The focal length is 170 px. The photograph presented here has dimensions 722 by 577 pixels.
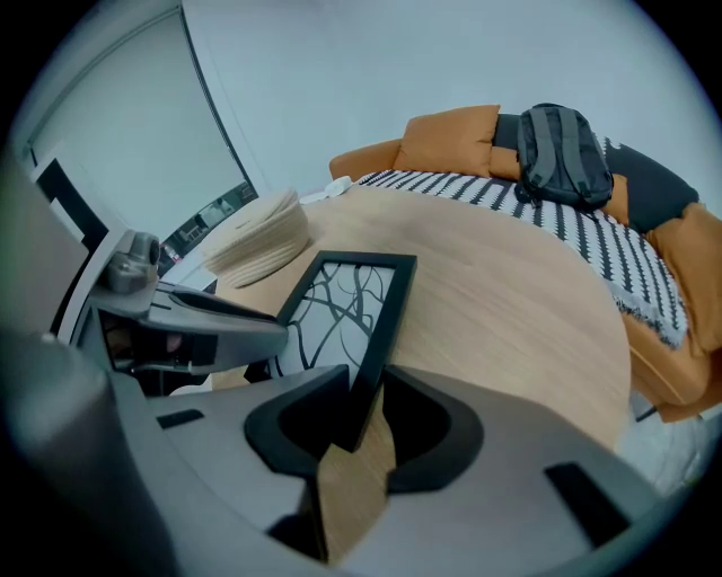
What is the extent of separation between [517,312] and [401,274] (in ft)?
0.392

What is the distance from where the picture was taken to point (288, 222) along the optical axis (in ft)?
0.820

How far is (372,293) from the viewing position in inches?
5.45

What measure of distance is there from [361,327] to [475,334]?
0.099 meters

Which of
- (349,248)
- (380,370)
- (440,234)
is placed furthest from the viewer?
(349,248)

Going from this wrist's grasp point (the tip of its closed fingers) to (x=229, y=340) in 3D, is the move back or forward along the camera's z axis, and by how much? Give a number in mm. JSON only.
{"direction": "back", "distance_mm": 26}

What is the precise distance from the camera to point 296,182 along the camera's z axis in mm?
1253

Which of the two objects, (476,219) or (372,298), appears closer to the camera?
(372,298)

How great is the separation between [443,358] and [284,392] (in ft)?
0.384

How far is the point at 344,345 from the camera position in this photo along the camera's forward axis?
125 millimetres

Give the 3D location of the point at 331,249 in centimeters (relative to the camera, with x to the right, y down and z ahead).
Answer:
(-5.5, -5.8, 27.8)

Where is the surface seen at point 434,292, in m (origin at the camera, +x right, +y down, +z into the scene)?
(0.074, 0.009, 0.168)

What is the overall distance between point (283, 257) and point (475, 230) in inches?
12.24

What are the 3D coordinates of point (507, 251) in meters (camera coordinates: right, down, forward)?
(0.182, -0.041, 0.176)

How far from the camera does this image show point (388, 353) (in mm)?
113

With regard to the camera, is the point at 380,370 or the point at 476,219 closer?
the point at 380,370

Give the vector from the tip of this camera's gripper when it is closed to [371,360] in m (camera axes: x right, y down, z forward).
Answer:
(0.013, 0.001, 0.007)

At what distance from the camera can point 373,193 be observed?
42.6cm

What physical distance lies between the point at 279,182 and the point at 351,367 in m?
1.562

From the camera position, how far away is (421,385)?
0.237 ft

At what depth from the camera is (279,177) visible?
1.167m

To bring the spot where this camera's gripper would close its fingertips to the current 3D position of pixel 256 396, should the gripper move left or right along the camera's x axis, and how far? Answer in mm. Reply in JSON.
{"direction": "left", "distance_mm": 40}

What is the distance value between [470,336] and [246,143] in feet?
5.471

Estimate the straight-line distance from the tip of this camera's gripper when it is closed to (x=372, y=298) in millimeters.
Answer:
53

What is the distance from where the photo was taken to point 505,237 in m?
0.193

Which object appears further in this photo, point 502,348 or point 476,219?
point 476,219

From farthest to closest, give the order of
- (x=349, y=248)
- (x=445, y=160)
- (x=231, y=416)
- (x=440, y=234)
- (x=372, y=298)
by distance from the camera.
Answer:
1. (x=445, y=160)
2. (x=349, y=248)
3. (x=440, y=234)
4. (x=372, y=298)
5. (x=231, y=416)
